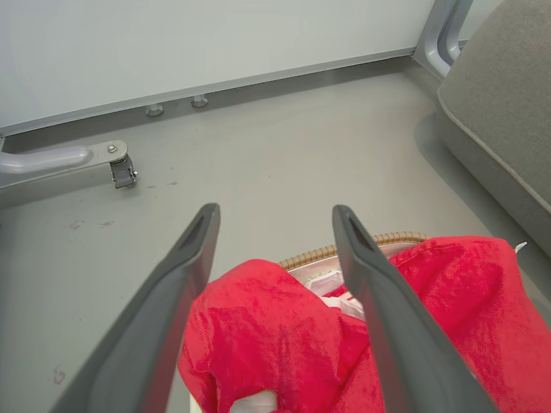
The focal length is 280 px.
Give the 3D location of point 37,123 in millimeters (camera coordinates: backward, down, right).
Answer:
(-490, -155, -443)

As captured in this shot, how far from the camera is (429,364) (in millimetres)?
58

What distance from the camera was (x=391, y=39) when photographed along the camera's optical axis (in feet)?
2.10

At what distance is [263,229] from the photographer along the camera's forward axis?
48.3cm

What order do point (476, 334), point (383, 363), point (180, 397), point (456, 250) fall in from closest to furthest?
point (383, 363)
point (476, 334)
point (456, 250)
point (180, 397)

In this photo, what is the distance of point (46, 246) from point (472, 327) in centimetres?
59.3

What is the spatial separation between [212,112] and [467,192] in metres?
0.56

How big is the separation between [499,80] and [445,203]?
0.22 metres

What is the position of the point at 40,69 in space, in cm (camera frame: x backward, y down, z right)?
(-42.3, -22.2, -38.2)

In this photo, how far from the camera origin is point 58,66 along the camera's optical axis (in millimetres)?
430

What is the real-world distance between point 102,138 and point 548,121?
2.489ft

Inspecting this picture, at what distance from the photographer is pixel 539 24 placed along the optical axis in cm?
34.1

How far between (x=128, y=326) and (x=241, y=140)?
0.56 meters

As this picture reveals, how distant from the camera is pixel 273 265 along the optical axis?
28.4 cm

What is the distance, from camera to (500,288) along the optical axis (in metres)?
0.26

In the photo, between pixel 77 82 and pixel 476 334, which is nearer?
pixel 476 334

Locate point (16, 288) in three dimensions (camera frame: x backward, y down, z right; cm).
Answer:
(-40.8, 12.8, -39.7)

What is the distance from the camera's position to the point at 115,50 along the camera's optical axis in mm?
444

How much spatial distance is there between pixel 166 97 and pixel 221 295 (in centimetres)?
45.2

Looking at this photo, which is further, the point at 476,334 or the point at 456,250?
the point at 456,250

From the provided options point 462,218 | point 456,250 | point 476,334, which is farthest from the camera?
point 462,218

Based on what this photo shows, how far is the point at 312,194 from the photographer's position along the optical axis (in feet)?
1.73

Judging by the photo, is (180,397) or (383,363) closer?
(383,363)
